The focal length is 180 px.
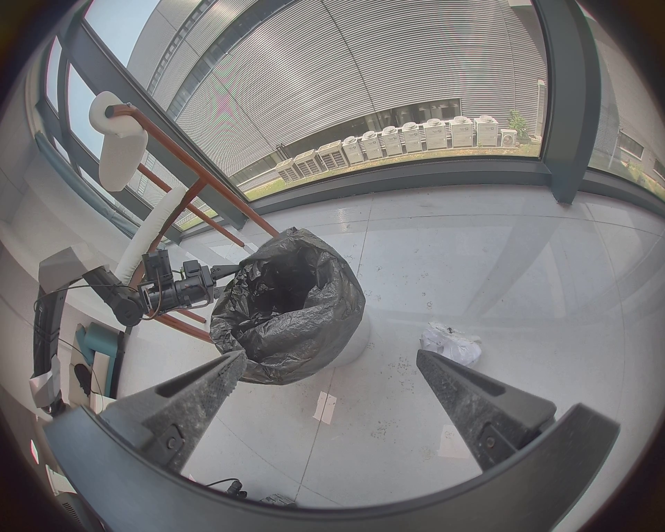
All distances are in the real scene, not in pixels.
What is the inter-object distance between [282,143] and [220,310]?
673 mm

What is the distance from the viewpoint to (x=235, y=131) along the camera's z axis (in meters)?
0.605

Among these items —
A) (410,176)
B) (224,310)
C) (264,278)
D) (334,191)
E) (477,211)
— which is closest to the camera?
(224,310)

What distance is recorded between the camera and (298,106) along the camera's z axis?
0.482 metres

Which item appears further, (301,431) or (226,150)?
(226,150)

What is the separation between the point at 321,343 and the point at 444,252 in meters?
0.395

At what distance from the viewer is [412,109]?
0.403 m

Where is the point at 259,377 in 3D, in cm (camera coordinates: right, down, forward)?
(-9.2, 14.1, 19.7)

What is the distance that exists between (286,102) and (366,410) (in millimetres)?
918

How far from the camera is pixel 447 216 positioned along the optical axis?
1.505ft

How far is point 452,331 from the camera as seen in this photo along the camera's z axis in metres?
0.289

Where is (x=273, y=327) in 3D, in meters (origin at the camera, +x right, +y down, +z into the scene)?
(-0.071, 0.075, 0.209)

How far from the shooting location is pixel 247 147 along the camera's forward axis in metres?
0.671

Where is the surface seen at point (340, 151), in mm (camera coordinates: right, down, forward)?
(34, -430, 606)

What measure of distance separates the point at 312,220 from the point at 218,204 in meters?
0.600

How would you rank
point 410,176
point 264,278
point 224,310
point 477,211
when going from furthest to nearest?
point 410,176
point 477,211
point 264,278
point 224,310

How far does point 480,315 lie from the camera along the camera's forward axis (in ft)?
1.023

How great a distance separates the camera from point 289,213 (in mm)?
828

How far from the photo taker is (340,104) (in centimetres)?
45.0

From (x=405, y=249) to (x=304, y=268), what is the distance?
0.993 ft

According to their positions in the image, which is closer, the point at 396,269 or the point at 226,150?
the point at 396,269

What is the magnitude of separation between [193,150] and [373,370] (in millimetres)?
1195

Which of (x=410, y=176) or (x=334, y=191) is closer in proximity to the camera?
(x=410, y=176)
